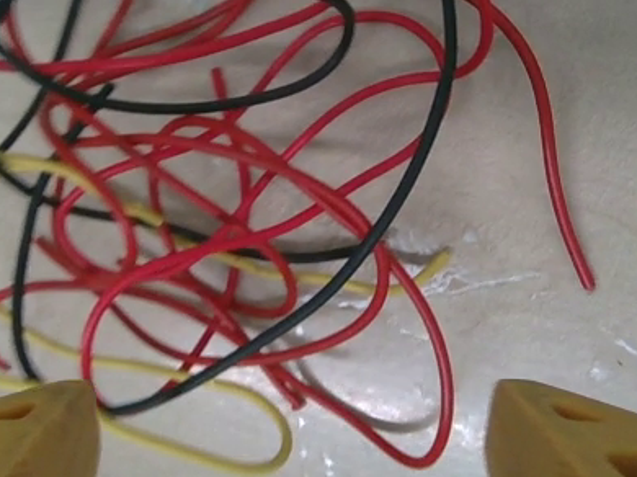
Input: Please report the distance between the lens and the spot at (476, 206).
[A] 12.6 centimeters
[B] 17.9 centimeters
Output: [B] 17.9 centimeters
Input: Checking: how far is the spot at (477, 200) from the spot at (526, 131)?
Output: 2.3 centimeters.
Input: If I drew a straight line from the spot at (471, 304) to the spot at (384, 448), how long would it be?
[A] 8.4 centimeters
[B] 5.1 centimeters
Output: [B] 5.1 centimeters
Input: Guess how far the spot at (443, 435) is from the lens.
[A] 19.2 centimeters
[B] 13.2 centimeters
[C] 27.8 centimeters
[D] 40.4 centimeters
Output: [A] 19.2 centimeters
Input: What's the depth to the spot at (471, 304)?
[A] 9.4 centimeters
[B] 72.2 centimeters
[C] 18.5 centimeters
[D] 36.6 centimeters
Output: [C] 18.5 centimeters
